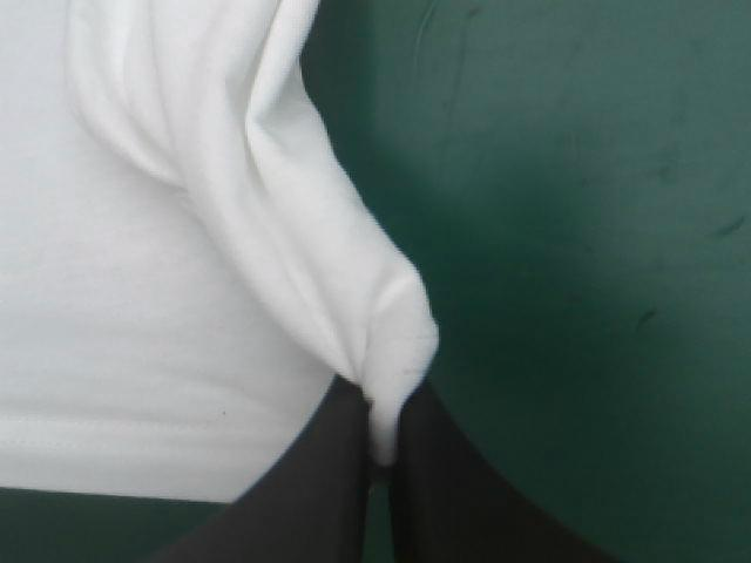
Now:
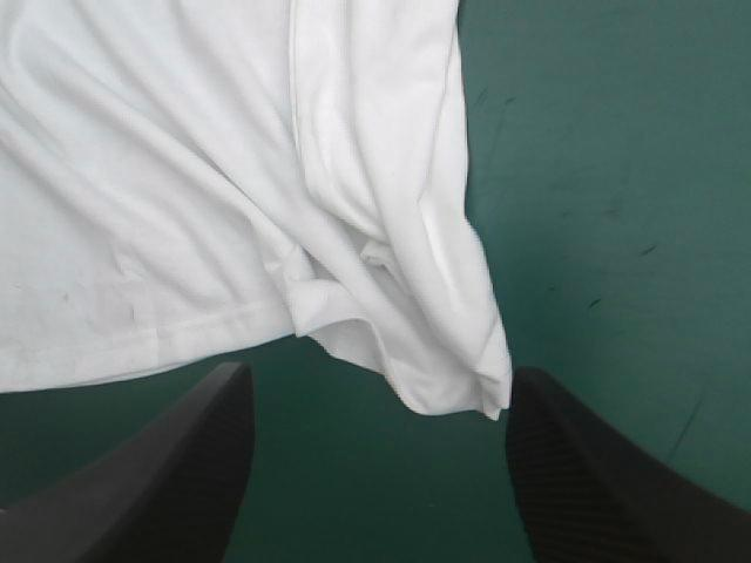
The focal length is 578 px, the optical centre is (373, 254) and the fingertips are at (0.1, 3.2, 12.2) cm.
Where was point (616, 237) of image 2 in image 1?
[673, 212]
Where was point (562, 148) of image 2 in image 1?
[568, 75]
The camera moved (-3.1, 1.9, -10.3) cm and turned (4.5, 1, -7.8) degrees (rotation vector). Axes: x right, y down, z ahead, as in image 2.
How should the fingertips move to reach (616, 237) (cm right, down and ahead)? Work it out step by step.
In image 1: (673, 212)
Lens distortion: small
Without the rotation = (673, 212) rotated by (-4.5, -1, 7.8) degrees = (660, 298)
Shift in y = 298 - 237 = 61 px
Pixels from centre = 298 - 254 = 44 px
Depth = (focal length * move down - pixels from centre * move ahead) / shift = (578 * 1.9 - 44 * (-10.3)) / 61 = (1098.2 - (-453.2)) / 61 = 1551.4 / 61 = 25.4 cm
Right of the camera = (x - centre x) * depth / focal length = (616 - 373) * 25.4 / 578 = 10.7 cm
Down from the camera = (y - centre y) * depth / focal length = (237 - 254) * 25.4 / 578 = -0.7 cm
From the fingertips = (right, down, depth) - fingertips = (10.7, -0.7, 25.4) - (0.1, 3.2, 12.2) = (10.6, -3.9, 13.2) cm
Is that point where the fingertips would close? no
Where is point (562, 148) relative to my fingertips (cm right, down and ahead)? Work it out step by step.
In image 1: (568, 75)
Lens distortion: small
Without the rotation = (568, 75) rotated by (-4.5, -1, 7.8) degrees = (572, 151)
Shift in x = 572 - 562 = 10 px
Pixels from centre = 572 - 373 = 199 px
Depth = (focal length * move right - pixels from centre * move ahead) / shift = (578 * (-3.1) - 199 * (-10.3)) / 10 = (-1791.8 - (-2049.7)) / 10 = 257.9 / 10 = 25.8 cm
Right of the camera = (x - centre x) * depth / focal length = (562 - 373) * 25.8 / 578 = 8.4 cm
Down from the camera = (y - centre y) * depth / focal length = (148 - 254) * 25.8 / 578 = -4.7 cm
From the fingertips = (right, down, depth) - fingertips = (8.4, -4.7, 25.8) - (0.1, 3.2, 12.2) = (8.3, -7.9, 13.6) cm
Is that point where the fingertips would close? no
